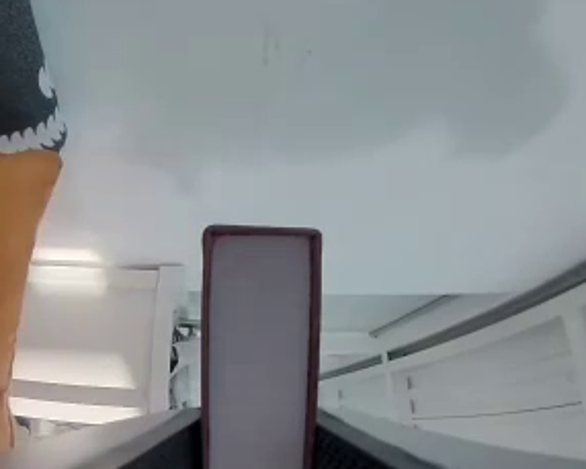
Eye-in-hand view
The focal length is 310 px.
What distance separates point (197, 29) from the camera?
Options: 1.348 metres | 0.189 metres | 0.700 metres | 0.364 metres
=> 0.364 metres
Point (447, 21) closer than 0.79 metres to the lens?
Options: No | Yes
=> Yes
